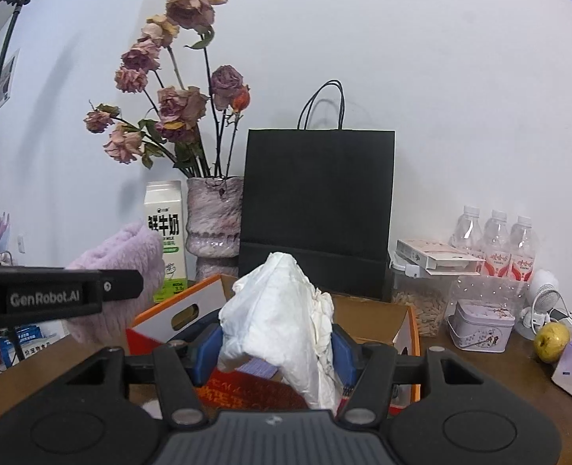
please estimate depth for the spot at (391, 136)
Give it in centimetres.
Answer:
Approx. 39.9 cm
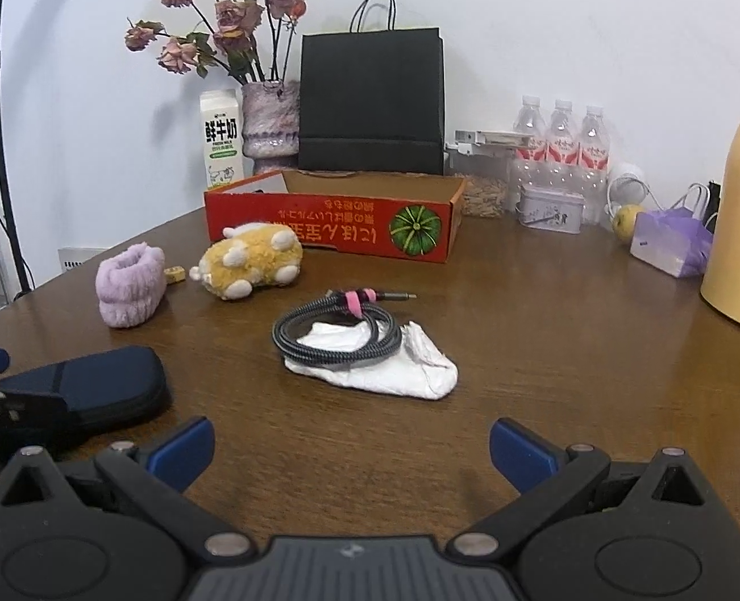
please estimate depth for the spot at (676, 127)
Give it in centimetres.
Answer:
Approx. 61.3 cm
